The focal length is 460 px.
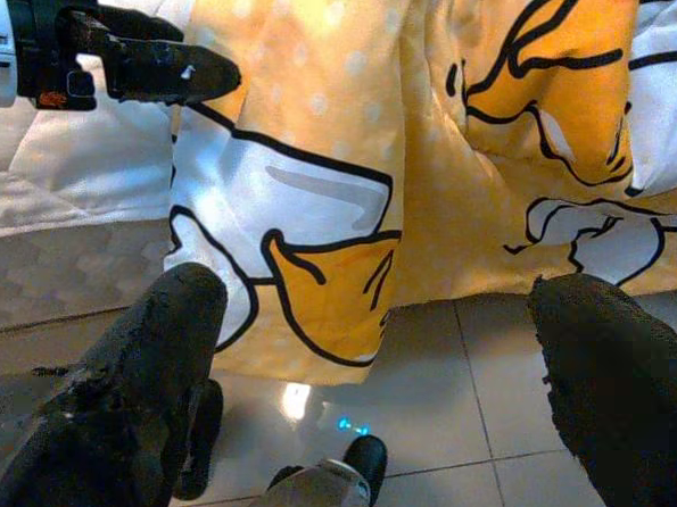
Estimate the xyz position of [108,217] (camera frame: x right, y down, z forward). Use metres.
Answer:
(-0.184, -0.029, 0.365)

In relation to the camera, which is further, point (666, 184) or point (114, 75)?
point (666, 184)

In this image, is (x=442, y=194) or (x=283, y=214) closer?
(x=283, y=214)

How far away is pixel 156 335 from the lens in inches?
2.82

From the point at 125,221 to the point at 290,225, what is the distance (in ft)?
0.588

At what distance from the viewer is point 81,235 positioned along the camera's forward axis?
393 millimetres

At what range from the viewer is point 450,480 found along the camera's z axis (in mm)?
676

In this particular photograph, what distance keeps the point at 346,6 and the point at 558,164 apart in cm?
18.8

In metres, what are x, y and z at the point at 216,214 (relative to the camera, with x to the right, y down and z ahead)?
(-0.080, -0.026, 0.299)

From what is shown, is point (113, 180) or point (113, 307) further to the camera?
point (113, 307)

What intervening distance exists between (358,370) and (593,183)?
0.723ft

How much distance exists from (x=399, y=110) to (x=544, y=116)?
4.00 inches

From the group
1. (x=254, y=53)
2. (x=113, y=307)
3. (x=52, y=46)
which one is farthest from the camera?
(x=113, y=307)

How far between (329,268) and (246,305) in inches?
2.54

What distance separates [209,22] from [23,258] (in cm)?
29.8

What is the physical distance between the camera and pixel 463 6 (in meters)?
0.260

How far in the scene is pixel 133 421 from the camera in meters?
0.061

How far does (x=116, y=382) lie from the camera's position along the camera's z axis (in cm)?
6.1

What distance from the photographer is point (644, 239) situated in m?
0.483

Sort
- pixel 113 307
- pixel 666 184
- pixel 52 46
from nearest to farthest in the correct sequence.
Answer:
1. pixel 52 46
2. pixel 666 184
3. pixel 113 307

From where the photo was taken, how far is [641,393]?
0.220 feet

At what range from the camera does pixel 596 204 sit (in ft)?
1.292

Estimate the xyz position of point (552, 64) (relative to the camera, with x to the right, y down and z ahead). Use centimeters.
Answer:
(12.2, -10.8, 25.7)
